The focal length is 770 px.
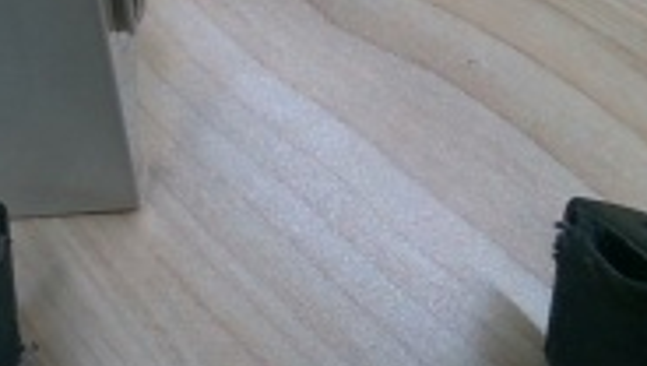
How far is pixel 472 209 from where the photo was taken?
11.9 centimetres

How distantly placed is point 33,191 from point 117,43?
0.075 feet

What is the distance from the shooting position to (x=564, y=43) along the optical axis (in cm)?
13.8

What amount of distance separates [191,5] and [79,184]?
5.0cm

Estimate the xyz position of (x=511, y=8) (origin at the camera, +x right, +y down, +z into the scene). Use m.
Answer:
(0.032, -0.031, 0.141)

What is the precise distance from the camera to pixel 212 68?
0.415 ft

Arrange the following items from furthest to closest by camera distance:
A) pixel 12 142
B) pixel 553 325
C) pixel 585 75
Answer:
pixel 585 75 > pixel 553 325 > pixel 12 142

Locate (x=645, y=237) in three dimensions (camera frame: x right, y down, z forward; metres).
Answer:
(0.033, 0.006, 0.085)

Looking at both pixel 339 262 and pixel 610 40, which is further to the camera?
pixel 610 40

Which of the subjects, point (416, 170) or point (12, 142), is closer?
point (12, 142)

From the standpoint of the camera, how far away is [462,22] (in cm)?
13.8

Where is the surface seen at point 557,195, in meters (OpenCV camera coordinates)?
(0.035, 0.002, 0.122)

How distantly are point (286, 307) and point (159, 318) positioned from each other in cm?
1.8

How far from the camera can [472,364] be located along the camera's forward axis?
0.106 metres

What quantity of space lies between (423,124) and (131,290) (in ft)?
0.175

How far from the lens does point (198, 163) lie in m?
0.117

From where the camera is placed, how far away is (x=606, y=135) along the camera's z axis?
12.9 cm

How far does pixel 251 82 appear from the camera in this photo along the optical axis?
0.126m

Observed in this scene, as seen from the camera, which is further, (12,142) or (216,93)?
(216,93)

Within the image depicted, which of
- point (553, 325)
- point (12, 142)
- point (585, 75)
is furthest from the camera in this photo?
point (585, 75)

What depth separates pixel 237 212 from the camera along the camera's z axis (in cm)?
11.3

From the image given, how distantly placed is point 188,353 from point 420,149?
0.049m
